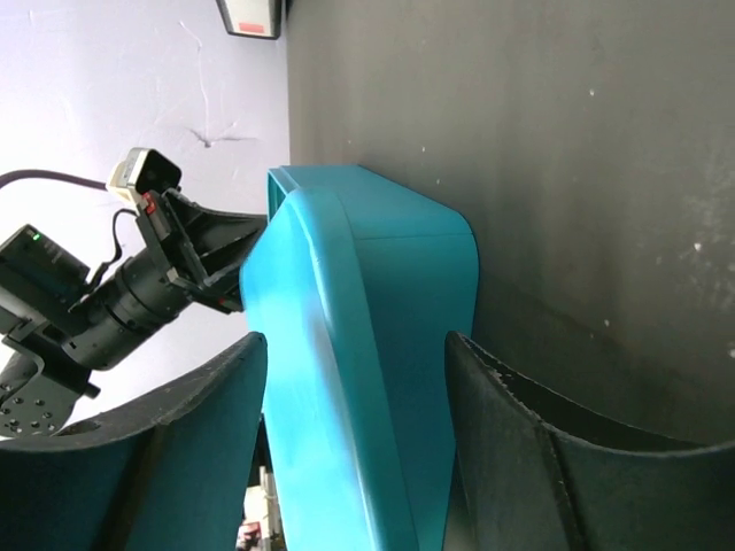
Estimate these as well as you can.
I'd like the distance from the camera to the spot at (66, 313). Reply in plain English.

About 0.326 metres from the camera.

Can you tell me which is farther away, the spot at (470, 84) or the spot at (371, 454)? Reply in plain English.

That's the spot at (470, 84).

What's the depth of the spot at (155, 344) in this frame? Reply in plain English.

Maybe 0.736 metres.

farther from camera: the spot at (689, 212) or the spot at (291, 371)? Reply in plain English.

My answer is the spot at (291, 371).

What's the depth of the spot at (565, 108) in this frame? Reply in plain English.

The camera is 0.116 metres from the spot at (565, 108).

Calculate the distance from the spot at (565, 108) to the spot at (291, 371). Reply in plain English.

Around 0.143 metres.

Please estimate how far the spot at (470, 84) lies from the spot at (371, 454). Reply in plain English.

That's roughly 0.129 metres.

